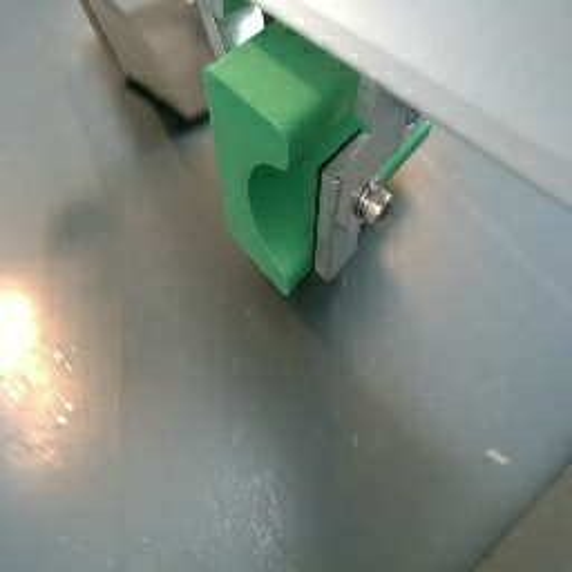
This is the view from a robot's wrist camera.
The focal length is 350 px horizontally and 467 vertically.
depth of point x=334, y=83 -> It's roughly 10.1 cm from the lens.
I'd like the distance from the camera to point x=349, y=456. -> I'd estimate 12.6 cm.
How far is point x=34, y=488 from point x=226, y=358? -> Close to 7.7 cm.
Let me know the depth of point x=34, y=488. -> The camera is 12.5 cm from point x=34, y=488.
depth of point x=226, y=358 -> Somewhere near 14.5 cm.
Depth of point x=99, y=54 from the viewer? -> Close to 25.1 cm.
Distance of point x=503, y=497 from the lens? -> The depth is 11.8 cm.
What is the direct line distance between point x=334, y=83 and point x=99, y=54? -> Close to 22.6 cm.
